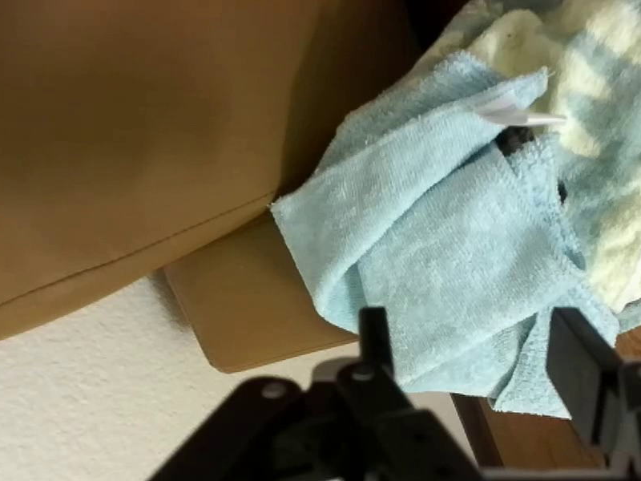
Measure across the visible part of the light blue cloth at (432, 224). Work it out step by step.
Actual size: about 18.1 cm
Opposite edges: (393, 88), (482, 395)
Size in pixels = sqrt((482 - 393)^2 + (395 - 88)^2) = 320 px
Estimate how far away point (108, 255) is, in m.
0.263
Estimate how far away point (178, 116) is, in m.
0.281
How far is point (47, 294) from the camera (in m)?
0.251
